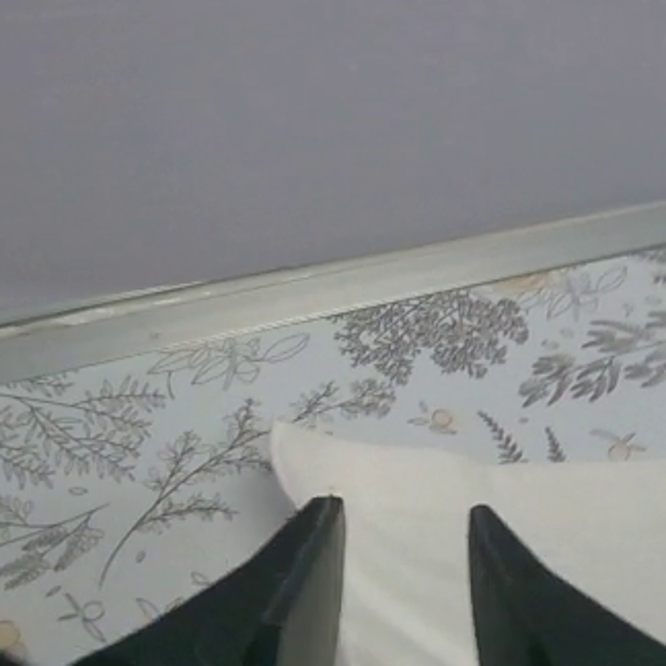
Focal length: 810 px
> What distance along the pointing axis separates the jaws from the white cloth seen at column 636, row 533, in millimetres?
85 millimetres forward.
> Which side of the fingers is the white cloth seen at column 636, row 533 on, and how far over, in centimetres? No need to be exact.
That's 9 centimetres right.
